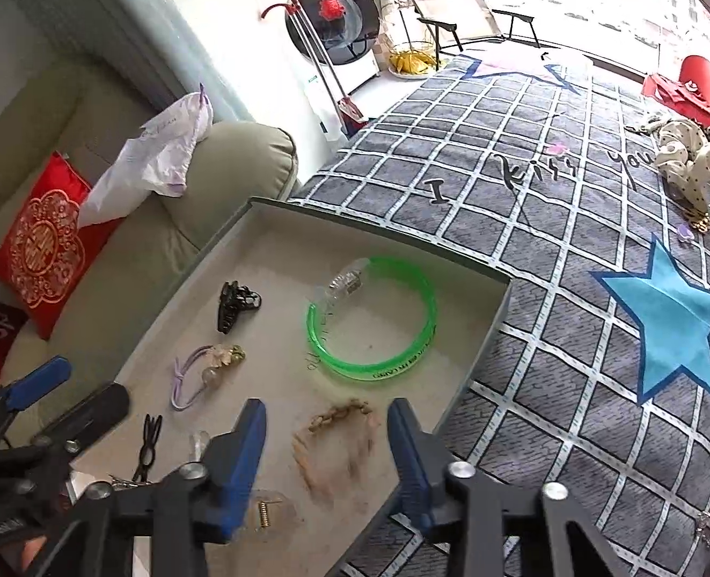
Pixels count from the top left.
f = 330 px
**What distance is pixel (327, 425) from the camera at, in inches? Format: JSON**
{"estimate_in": 6.6}

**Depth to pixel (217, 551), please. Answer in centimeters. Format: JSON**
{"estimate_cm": 13.7}

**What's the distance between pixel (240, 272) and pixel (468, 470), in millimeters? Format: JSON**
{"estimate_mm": 223}

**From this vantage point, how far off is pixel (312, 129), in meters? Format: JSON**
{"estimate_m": 1.170}

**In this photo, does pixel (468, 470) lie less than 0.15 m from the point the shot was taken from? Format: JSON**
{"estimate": true}

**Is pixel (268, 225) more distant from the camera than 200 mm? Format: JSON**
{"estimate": true}

